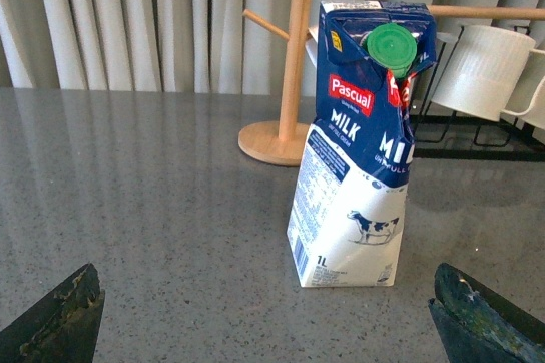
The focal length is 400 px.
Input: Which one is closer to the lens, the cup located at x=483, y=69 or the carton, in this image? Answer in a sentence.
Output: Between the carton and the cup located at x=483, y=69, the nearer to the camera turns out to be the carton.
Input: Looking at the cup located at x=483, y=69, how wide is it in millimetres? Answer in a sentence.
Output: For the cup located at x=483, y=69, the width is 78 mm.
Input: Planning a pinch grasp on the green cap: how wide is it in millimetres? Answer in a sentence.
Output: The green cap has a width of 30 mm.
Input: depth from camera for the green cap
(Unit: millimetres) Answer in a sentence.
Output: The photo places the green cap at a depth of 237 mm.
